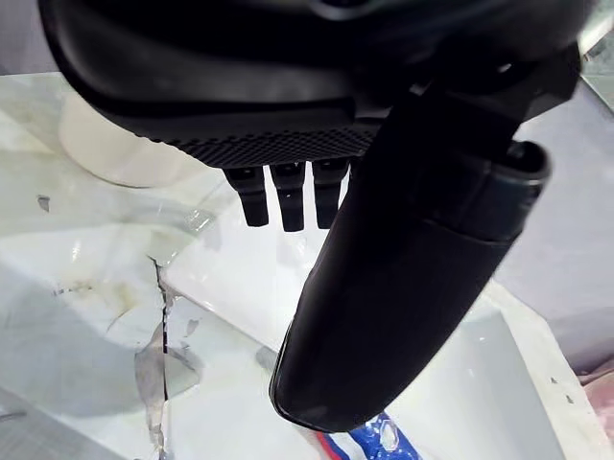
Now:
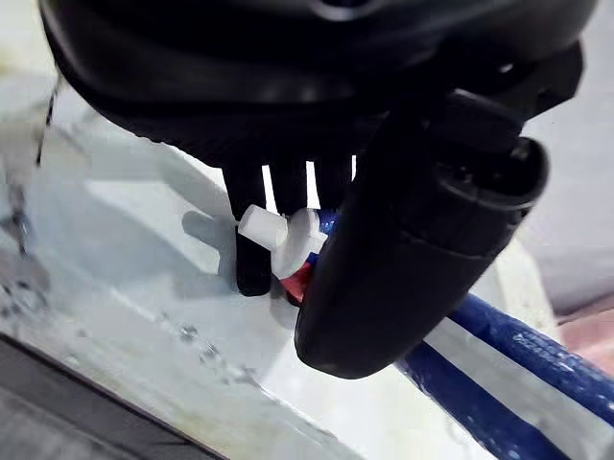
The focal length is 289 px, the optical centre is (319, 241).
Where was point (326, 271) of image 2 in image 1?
on the gripper
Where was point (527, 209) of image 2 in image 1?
on the gripper
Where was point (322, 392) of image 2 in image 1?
out of view
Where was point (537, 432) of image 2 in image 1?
out of view
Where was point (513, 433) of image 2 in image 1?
out of view
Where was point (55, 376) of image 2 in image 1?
out of view
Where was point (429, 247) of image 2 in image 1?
on the gripper
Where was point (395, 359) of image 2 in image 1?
on the gripper
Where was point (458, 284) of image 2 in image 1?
on the gripper
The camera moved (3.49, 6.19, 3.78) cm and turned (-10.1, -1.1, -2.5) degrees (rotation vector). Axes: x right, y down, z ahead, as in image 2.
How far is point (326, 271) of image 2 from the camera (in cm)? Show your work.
Same point in image 1: it moves with the camera, so can't triangulate
Estimated depth ≈ 6.3 cm
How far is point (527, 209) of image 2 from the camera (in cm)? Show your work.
Same point in image 1: it moves with the camera, so can't triangulate
Estimated depth ≈ 4.6 cm
